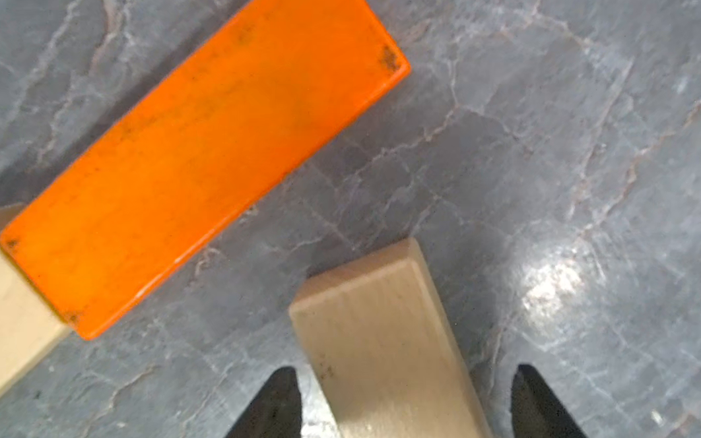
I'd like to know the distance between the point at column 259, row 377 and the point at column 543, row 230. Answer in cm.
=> 7.8
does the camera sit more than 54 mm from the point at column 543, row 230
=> yep
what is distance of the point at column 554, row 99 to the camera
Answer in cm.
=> 9.3
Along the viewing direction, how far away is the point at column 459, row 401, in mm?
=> 100
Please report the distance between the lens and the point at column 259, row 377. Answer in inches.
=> 4.8
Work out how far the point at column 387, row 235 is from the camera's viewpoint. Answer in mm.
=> 107
